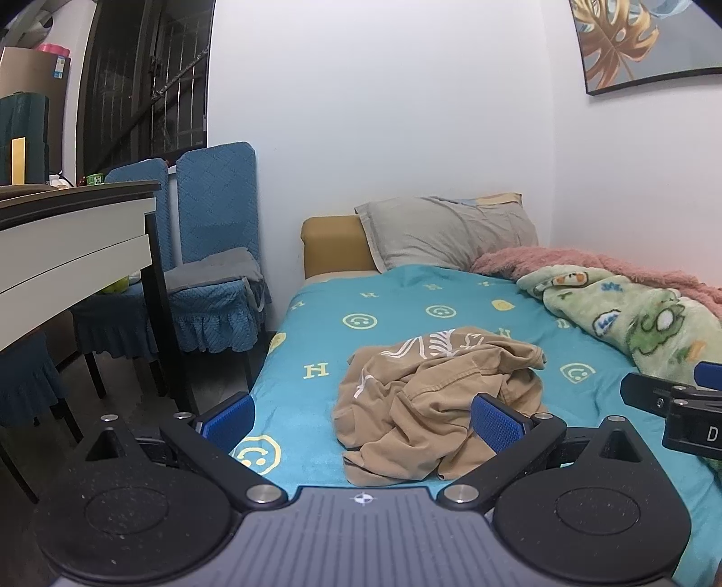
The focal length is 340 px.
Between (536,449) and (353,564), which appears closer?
(353,564)

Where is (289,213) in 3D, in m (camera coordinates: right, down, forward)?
(-0.304, -0.415, 1.307)

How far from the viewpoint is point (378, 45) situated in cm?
106.0

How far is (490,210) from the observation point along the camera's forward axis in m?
1.181

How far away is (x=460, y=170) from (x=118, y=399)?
5.531 feet

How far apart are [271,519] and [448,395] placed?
0.334 meters

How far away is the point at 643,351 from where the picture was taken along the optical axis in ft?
1.617

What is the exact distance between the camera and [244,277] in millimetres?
1038

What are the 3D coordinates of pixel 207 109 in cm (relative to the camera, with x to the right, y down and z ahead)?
(-67.0, -88.2, 113.5)

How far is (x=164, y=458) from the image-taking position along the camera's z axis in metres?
0.081

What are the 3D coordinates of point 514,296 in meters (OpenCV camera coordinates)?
(0.437, -0.053, 0.908)

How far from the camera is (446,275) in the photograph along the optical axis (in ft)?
3.422

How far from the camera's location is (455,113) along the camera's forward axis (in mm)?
1176

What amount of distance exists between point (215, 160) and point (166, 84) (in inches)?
23.50

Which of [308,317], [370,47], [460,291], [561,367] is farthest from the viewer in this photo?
[370,47]

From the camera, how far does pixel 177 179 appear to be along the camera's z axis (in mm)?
1176

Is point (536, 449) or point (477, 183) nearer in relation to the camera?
point (536, 449)

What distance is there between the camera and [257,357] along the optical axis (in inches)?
49.81

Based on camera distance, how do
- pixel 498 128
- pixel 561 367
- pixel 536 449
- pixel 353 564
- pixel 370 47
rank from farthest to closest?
pixel 498 128 > pixel 370 47 > pixel 561 367 > pixel 536 449 > pixel 353 564

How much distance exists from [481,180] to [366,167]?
1.592ft

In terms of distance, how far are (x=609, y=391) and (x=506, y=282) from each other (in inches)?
23.79

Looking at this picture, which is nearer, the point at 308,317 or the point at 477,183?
the point at 308,317

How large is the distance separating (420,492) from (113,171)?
5.616ft
